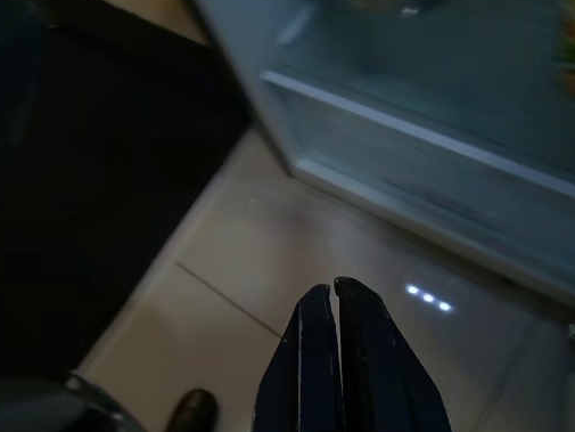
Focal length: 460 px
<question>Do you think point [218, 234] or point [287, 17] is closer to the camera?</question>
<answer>Point [287, 17].</answer>
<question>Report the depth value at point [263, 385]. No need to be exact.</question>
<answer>~77 mm.</answer>
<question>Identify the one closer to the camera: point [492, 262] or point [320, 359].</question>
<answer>Point [320, 359].</answer>
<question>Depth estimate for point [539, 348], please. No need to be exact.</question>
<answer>~623 mm.</answer>
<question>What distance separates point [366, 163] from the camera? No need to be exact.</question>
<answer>~618 mm.</answer>
